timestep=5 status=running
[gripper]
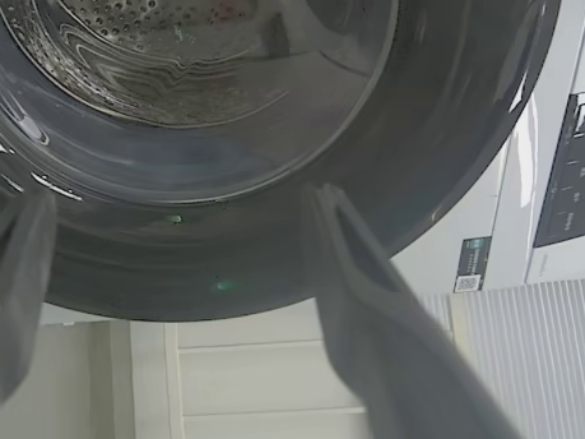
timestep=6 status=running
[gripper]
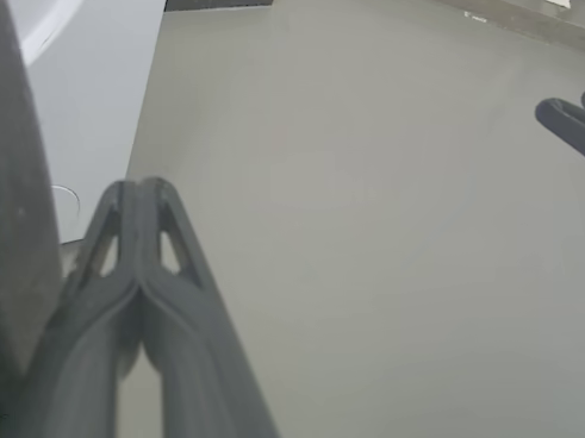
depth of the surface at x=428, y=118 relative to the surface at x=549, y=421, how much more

42.7 cm

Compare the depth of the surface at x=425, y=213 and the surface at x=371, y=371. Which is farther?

the surface at x=425, y=213

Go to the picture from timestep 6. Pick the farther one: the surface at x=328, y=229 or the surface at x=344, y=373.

the surface at x=328, y=229

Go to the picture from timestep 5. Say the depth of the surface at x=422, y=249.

57.5 cm

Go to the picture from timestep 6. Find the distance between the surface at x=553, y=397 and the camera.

84.9 cm

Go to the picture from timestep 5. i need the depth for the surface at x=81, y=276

48.9 cm

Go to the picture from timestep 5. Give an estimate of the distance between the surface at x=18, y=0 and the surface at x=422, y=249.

39.1 cm

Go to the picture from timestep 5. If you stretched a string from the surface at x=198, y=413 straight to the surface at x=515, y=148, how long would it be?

174.1 cm

